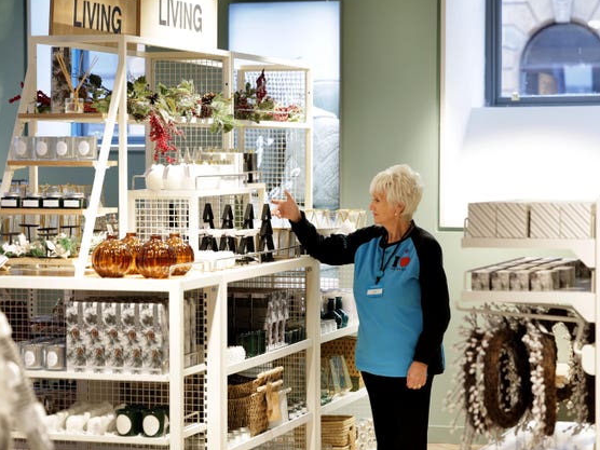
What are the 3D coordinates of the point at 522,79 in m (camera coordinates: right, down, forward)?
(1.47, -0.96, 7.55)

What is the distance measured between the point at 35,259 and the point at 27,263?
0.06m

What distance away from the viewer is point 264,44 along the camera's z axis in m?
7.63

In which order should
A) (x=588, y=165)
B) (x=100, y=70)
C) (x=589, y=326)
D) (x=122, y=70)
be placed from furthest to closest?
(x=100, y=70)
(x=588, y=165)
(x=122, y=70)
(x=589, y=326)

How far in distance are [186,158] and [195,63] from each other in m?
0.88

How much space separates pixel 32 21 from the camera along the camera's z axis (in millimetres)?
8192

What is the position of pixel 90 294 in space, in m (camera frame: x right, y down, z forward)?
(-0.96, 0.32, 5.24)

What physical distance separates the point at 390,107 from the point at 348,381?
78.5 inches

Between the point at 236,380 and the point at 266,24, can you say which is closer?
the point at 236,380

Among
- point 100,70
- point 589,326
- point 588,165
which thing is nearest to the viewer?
point 589,326

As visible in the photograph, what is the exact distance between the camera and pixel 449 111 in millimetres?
7310

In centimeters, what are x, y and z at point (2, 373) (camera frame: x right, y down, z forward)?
(-70, 35, 271)

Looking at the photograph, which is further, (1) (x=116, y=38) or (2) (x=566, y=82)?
(2) (x=566, y=82)

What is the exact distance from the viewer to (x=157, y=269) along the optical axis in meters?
4.63

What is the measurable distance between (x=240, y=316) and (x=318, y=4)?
8.88 ft

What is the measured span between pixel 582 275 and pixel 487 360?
0.72m

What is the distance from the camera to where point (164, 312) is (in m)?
4.61

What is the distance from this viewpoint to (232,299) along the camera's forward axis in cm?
561

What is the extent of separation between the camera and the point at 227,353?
501cm

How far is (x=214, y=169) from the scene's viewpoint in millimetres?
5241

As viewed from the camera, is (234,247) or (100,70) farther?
(100,70)

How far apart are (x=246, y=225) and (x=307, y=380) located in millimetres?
921

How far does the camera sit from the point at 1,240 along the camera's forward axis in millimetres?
7525
